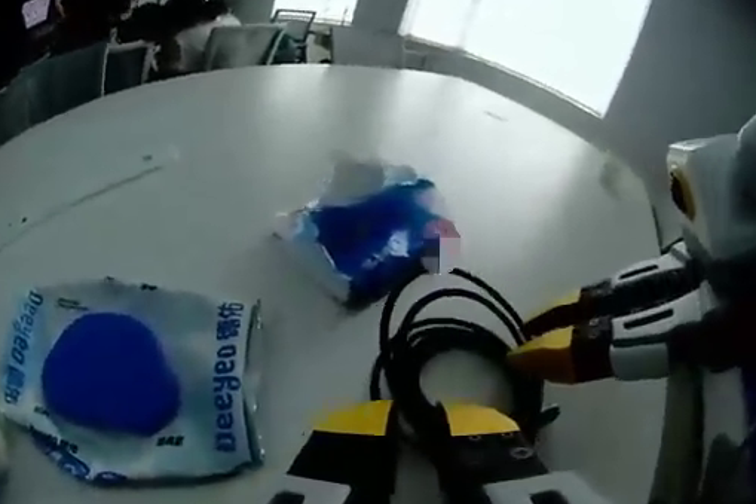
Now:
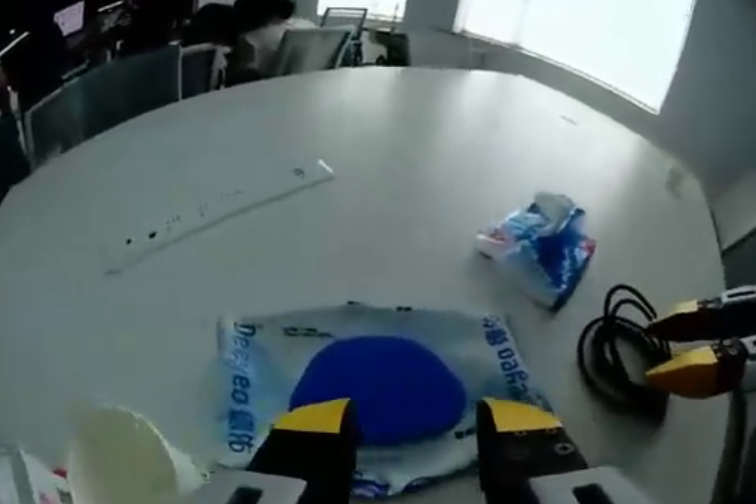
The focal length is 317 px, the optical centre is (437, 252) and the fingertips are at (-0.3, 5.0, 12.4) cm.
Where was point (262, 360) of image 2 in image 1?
[40, 327]
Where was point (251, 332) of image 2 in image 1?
[39, 301]
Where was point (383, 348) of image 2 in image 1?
[115, 327]
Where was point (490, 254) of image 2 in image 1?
[281, 235]
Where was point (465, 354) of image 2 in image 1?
[189, 346]
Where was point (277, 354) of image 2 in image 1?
[50, 324]
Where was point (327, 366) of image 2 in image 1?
[71, 339]
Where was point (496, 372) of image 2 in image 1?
[209, 373]
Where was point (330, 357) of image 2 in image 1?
[75, 331]
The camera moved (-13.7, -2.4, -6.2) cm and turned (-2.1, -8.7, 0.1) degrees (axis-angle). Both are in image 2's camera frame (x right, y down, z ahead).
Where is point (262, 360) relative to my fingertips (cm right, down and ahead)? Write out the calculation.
Same point in image 1: (40, 327)
Lens distortion: too large to triangulate
Depth ≈ 17.8 cm
Right of the camera ≈ -11.6 cm
Down from the camera ≈ 7.2 cm
From the fingertips = (right, down, depth) - fingertips = (-11.6, 7.2, 17.8) - (-0.3, 5.0, 12.4) = (-11.3, 2.2, 5.4) cm
Would closing now pinch that exact spot? no
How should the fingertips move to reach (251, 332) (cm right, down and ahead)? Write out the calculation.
Same point in image 1: (39, 301)
Lens distortion: too large to triangulate
Depth ≈ 18.8 cm
Right of the camera ≈ -12.9 cm
Down from the camera ≈ 5.6 cm
From the fingertips = (right, down, depth) - fingertips = (-12.9, 5.6, 18.8) - (-0.3, 5.0, 12.4) = (-12.6, 0.6, 6.4) cm
Would closing now pinch that exact spot? no
